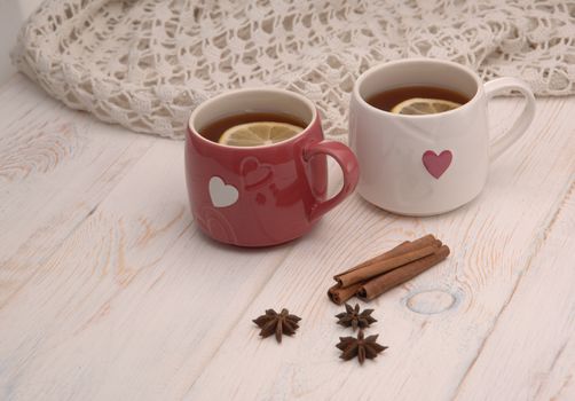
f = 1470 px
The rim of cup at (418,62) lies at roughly 100.7 cm from the camera.
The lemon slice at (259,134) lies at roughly 97.5 cm from the camera.
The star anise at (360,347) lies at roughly 88.2 cm from the camera.
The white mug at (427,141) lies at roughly 95.5 cm from the camera.
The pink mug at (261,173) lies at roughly 93.8 cm from the camera.
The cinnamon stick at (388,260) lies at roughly 94.0 cm from the camera.
